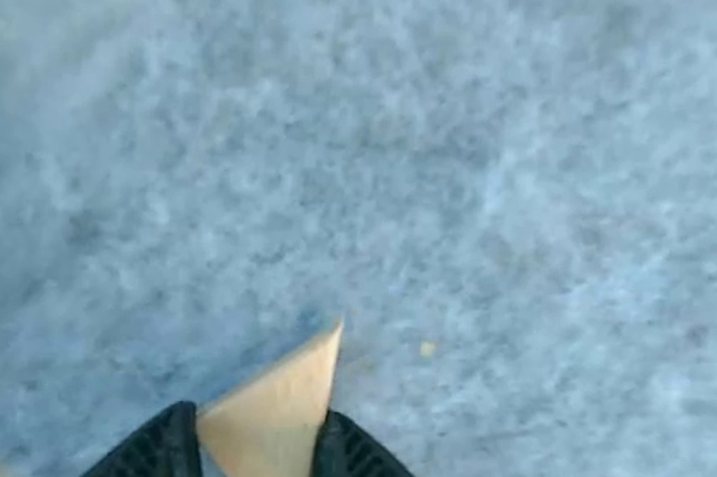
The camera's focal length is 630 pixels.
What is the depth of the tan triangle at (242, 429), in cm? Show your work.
Actual span ≈ 2.2 cm
Edge pixels: (197, 421), (314, 443)
Span in pixels = √((314 - 197)² + (443 - 421)²) = 119 px
Depth = focal length · actual span / span in pixels = 630 · 2.2 / 119 = 11.6 cm
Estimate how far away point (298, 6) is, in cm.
10.3
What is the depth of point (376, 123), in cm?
10.7
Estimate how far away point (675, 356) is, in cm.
11.4
